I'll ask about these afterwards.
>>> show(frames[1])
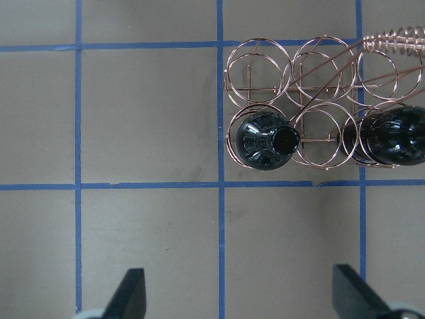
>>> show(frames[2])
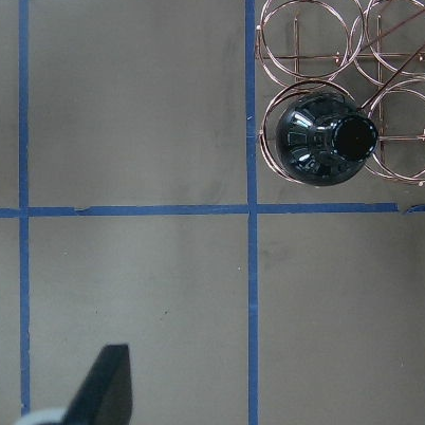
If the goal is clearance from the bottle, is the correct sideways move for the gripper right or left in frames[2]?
left
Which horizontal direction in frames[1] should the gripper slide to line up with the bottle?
right
